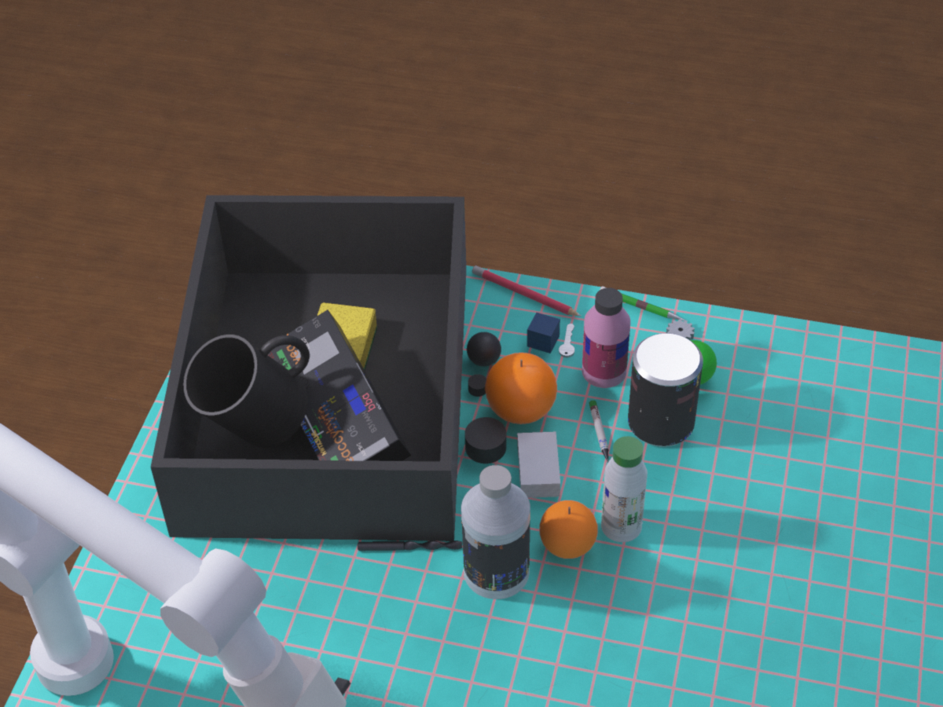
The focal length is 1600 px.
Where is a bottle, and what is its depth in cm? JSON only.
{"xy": [606, 340], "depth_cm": 175.4}
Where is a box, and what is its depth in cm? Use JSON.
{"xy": [340, 397], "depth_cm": 170.8}
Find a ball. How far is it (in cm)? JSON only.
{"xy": [483, 349], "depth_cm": 180.9}
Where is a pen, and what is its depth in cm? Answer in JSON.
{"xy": [524, 291], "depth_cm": 190.4}
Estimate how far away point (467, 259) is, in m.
2.88
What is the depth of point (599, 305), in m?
1.73
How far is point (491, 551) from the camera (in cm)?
156.5
